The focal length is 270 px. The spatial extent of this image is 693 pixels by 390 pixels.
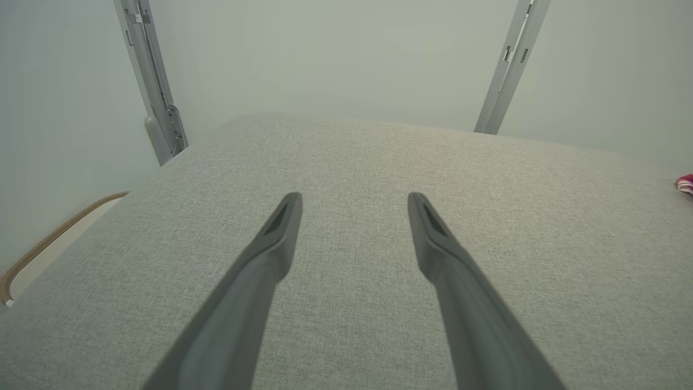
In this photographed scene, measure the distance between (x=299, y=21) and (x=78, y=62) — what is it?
491 millimetres

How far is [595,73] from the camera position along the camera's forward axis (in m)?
0.673

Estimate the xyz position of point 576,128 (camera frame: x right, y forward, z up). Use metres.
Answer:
(0.690, 0.761, 0.178)

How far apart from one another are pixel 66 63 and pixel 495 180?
783mm

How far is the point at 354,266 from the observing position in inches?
8.84

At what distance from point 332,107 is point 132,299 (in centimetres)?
70.2

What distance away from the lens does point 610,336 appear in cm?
19.1

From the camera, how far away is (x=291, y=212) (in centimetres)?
9.2

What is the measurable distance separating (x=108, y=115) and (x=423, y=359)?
2.571 feet

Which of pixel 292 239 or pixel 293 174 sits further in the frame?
pixel 293 174

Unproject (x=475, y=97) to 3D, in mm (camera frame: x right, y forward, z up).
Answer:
(369, 744, 258)

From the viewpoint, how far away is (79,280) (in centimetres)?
20.3

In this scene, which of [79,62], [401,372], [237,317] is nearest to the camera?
[237,317]

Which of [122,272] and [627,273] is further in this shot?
[627,273]

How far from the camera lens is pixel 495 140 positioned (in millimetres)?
465

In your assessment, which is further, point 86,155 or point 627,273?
point 86,155

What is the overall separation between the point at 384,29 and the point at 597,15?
525mm

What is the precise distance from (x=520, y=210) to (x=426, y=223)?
0.867 feet

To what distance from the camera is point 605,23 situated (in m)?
0.607

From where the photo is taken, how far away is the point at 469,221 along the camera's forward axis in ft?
0.895

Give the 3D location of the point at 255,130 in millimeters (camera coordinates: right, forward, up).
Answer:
(-151, 437, 94)

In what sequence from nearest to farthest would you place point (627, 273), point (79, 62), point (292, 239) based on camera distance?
point (292, 239), point (627, 273), point (79, 62)

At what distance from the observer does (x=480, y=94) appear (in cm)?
73.8
